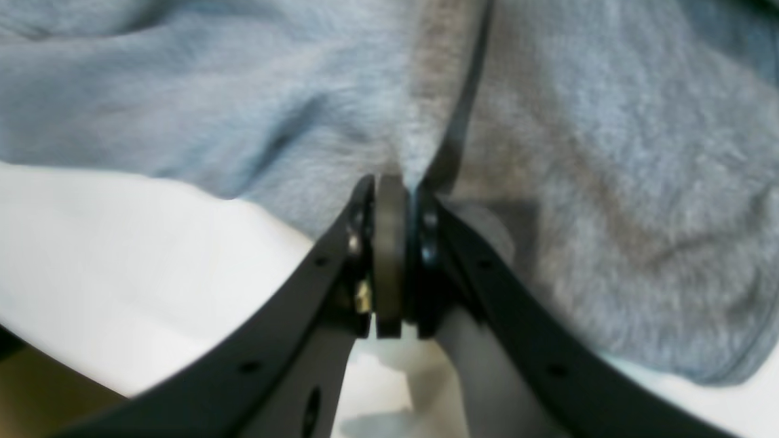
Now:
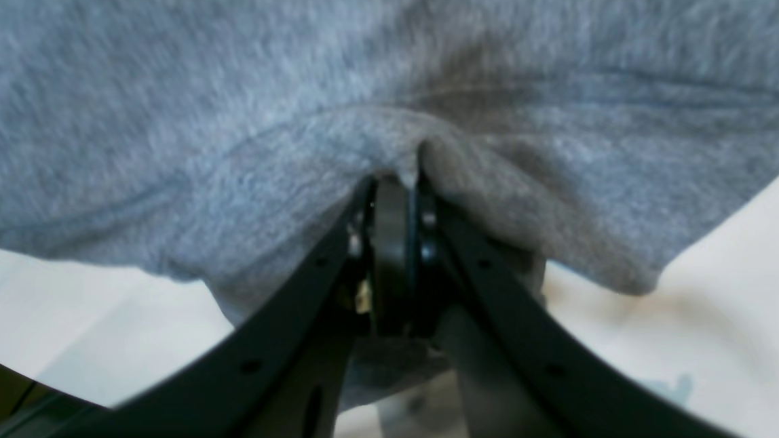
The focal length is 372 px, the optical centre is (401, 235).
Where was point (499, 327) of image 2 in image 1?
on the gripper
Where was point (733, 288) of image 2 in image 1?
out of view
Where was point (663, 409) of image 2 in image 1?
on the gripper
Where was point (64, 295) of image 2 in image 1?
hidden
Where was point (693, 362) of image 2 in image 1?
out of view
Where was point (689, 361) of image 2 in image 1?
out of view
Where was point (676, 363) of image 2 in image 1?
out of view
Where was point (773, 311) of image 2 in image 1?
out of view
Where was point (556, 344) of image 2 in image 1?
on the gripper
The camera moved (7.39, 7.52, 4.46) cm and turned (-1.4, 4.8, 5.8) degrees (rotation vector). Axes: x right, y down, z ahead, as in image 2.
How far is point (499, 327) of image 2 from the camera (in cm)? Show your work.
Match in image 1: it moves with the camera, so can't triangulate
Depth by eye ≈ 6.4 cm
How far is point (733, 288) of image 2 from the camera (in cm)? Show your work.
Match in image 1: out of view, so can't triangulate
Depth by eye ≈ 12.2 cm
